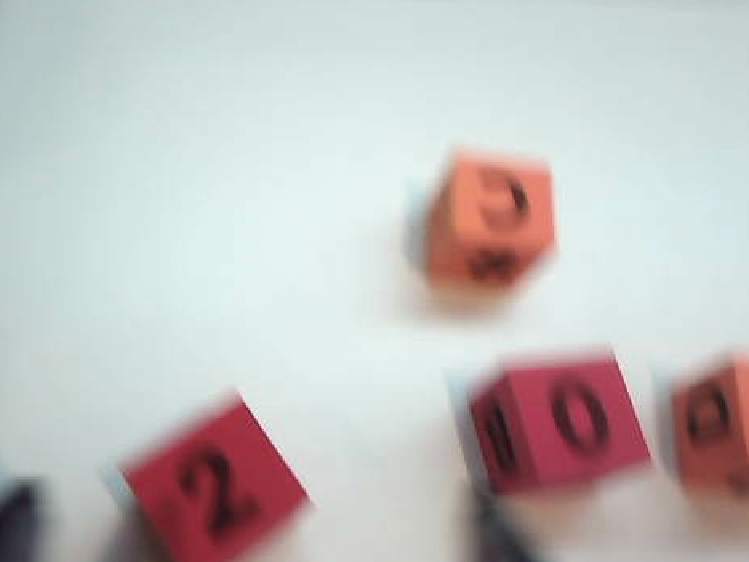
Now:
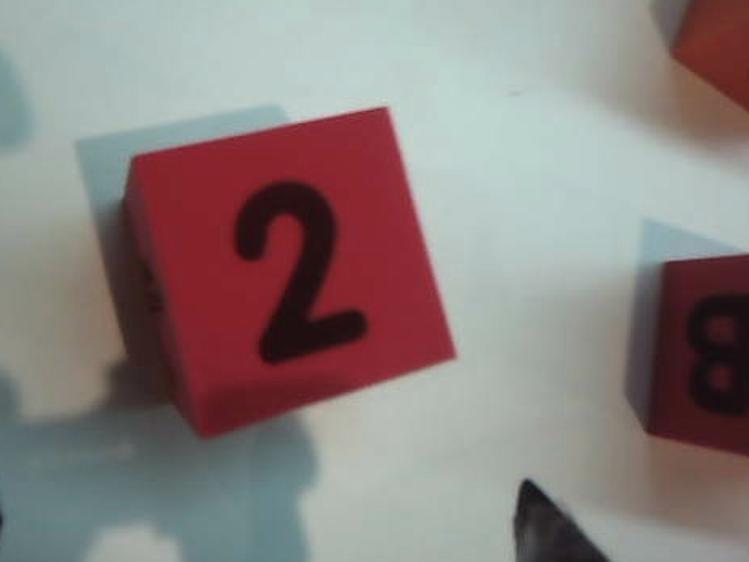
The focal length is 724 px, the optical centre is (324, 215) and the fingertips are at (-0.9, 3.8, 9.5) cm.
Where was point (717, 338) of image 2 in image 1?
[494, 429]
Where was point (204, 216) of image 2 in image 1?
[162, 482]
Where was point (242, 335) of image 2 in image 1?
[198, 535]
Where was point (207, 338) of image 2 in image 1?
[181, 543]
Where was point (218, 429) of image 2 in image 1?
out of view
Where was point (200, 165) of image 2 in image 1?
[152, 457]
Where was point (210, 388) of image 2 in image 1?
out of view
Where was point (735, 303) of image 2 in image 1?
[493, 405]
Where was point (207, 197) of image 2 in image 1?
[160, 472]
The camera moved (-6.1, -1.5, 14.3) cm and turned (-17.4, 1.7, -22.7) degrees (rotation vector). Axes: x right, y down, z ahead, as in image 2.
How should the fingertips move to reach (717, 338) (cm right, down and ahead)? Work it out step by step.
In image 1: (494, 429)
Lens distortion: small
With the camera's turn undone = (494, 429) rotated by (17.4, -1.7, 22.7) degrees = (415, 250)
Shift in x = 415 - 717 = -302 px
Pixels from centre = 415 - 324 = 91 px
Depth = (focal length * move right - pixels from centre * move ahead) / shift = (724 * (-6.1) - 91 * 14.3) / (-302) = (-4416.4 - 1301.3) / (-302) = -5717.7 / (-302) = 18.9 cm
Right of the camera = (x - centre x) * depth / focal length = (717 - 324) * 18.9 / 724 = 10.3 cm
Down from the camera = (y - centre y) * depth / focal length = (338 - 215) * 18.9 / 724 = 3.2 cm
From the fingertips = (right, down, depth) - fingertips = (10.3, 3.2, 18.9) - (-0.9, 3.8, 9.5) = (11.2, -0.6, 9.4) cm
Is that point where the fingertips would close? no
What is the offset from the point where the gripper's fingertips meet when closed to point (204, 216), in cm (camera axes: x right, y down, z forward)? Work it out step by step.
In image 1: (162, 482)
Lens distortion: small
With the camera's turn undone = (162, 482) rotated by (17.4, -1.7, 22.7) degrees = (103, 175)
Shift in x = 103 - 204 = -101 px
Pixels from centre = 103 - 324 = -221 px
Depth = (focal length * move right - pixels from centre * move ahead) / shift = (724 * (-6.1) - (-221) * 14.3) / (-101) = (-4416.4 - (-3160.3)) / (-101) = -1256.1 / (-101) = 12.4 cm
Right of the camera = (x - centre x) * depth / focal length = (204 - 324) * 12.4 / 724 = -2.1 cm
Down from the camera = (y - centre y) * depth / focal length = (216 - 215) * 12.4 / 724 = 0.0 cm
From the fingertips = (right, down, depth) - fingertips = (-2.1, 0.0, 12.4) - (-0.9, 3.8, 9.5) = (-1.2, -3.8, 2.9) cm
Is that point where the fingertips would close? no
